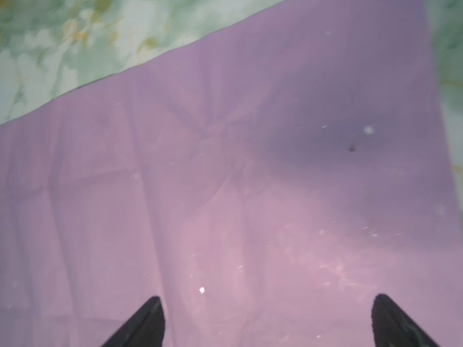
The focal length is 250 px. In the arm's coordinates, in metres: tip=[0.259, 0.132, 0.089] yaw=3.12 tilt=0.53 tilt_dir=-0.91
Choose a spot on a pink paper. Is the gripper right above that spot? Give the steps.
Pink paper: at (235, 180)
Where the gripper would land: (302, 242)
Error right in the image ≈ -0.049 m
Error up in the image ≈ 0.037 m
Image right, in the arm's axes = (cos(yaw), sin(yaw)) = (cos(3.12), sin(3.12)) = (-1.000, 0.022)
Image up, in the arm's axes = (-sin(yaw), cos(yaw)) = (-0.022, -1.000)
Move = error right * image right + error up * image up = -0.049 * (-1.000, 0.022) + 0.037 * (-0.022, -1.000) = (0.048, -0.038) m
New position = tip + move = (0.259, 0.132) + (0.048, -0.038) = (0.307, 0.094) m
Distance to move = sqrt(0.048^2 + (-0.038)^2) = 0.061 m
Lined up (within 0.02 m)? 0.061 >= 0.02, so no
